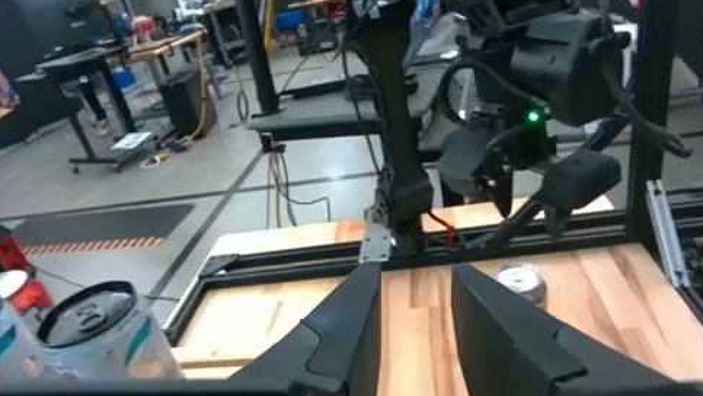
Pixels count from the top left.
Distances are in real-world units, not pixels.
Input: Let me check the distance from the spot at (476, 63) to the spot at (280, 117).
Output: Around 831 millimeters.
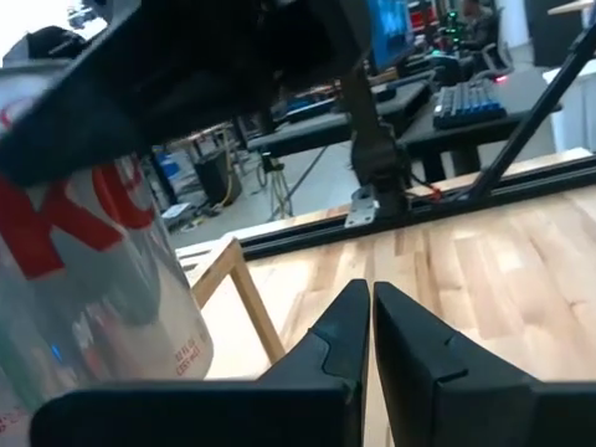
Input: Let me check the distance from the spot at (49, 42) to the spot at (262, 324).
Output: Around 272 millimeters.
